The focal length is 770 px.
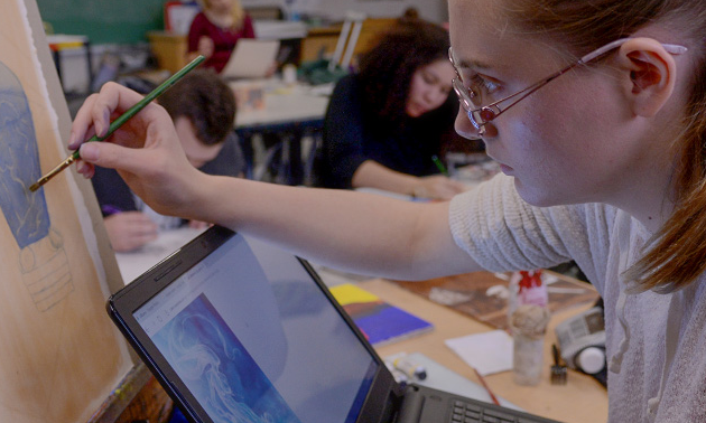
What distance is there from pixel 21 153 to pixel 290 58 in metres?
4.33

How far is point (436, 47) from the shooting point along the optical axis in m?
2.49

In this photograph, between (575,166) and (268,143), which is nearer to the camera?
(575,166)

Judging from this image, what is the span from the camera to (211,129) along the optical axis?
2154mm

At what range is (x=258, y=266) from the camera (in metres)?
0.93

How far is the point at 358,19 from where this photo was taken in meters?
4.91

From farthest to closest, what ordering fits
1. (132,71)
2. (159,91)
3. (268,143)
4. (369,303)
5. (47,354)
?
(132,71) → (268,143) → (369,303) → (159,91) → (47,354)

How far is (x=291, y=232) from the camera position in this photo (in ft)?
3.22

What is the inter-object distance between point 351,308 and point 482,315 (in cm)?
26

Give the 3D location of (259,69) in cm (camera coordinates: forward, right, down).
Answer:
(458, -54, -84)

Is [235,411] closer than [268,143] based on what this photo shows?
Yes

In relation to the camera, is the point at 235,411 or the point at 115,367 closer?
the point at 235,411

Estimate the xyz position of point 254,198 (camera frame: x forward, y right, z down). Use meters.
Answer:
(0.96, -0.12, -0.02)

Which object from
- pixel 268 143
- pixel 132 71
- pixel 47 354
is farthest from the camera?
pixel 132 71

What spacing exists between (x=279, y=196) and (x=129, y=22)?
5.73 metres

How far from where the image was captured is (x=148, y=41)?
6.36 metres

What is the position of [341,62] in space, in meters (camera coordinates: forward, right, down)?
(5.07, -0.07, -0.99)

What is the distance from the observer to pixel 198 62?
0.91 metres

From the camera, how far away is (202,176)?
37.3 inches

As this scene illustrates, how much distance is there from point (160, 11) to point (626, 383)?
6.11 meters

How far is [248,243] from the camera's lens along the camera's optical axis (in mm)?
945

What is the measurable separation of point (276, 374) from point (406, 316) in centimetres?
67

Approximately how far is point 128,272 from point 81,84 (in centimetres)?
474
